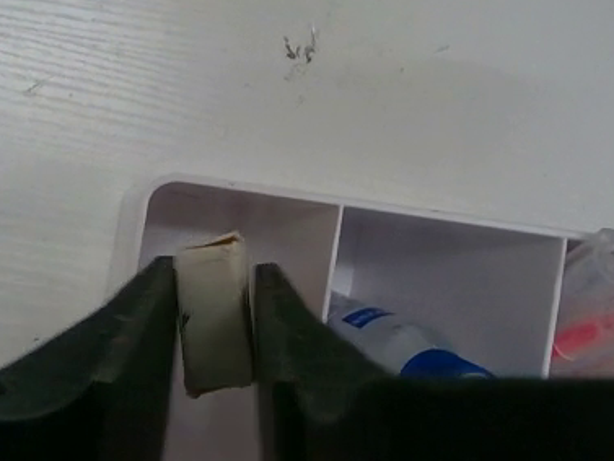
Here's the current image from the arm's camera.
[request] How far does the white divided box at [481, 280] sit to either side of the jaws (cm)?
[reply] right 7.3 centimeters
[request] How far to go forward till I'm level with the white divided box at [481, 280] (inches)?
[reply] 0.5 inches
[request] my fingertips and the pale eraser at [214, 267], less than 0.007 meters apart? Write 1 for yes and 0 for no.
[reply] 0
